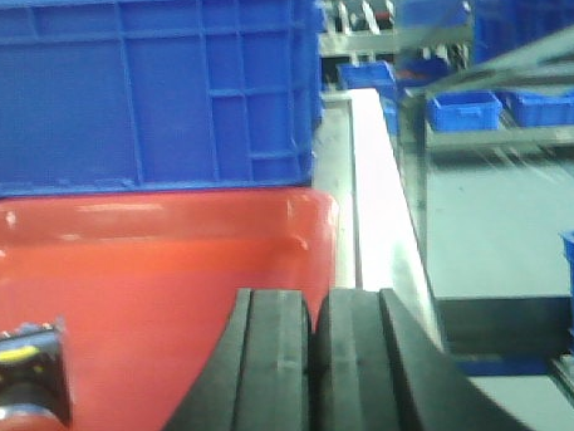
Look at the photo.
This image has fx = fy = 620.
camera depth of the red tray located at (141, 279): 386 mm.
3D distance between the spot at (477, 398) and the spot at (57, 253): 392 mm.
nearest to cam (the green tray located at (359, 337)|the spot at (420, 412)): Can't see any green tray.
